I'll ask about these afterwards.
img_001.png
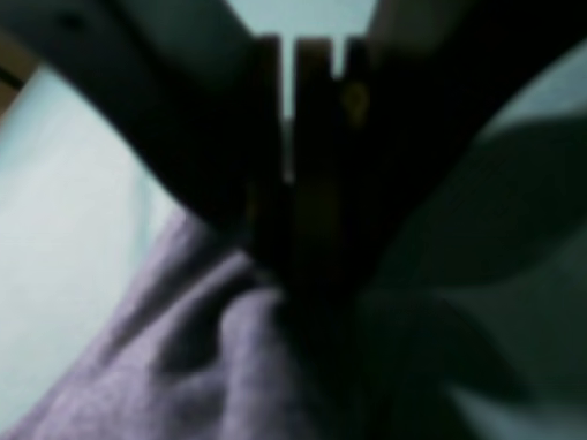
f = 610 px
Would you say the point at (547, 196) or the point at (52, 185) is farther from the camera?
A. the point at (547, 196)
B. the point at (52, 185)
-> B
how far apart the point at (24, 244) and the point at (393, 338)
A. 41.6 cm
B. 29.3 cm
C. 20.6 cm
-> B
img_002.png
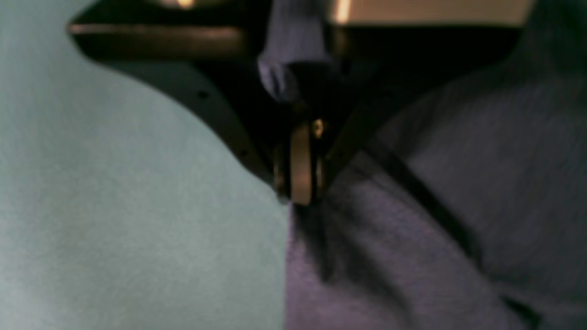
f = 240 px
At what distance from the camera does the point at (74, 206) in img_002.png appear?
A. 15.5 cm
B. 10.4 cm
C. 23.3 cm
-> A
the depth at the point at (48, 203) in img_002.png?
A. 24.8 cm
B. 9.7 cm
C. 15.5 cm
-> C
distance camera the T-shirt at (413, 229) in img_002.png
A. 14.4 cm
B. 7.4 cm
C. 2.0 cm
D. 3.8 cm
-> A
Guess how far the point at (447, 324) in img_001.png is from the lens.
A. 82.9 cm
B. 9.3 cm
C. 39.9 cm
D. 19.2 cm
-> B
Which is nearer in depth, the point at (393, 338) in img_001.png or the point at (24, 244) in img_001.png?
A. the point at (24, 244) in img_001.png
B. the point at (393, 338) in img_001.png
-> B
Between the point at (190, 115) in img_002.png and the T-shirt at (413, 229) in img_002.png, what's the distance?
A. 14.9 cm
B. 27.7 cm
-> A
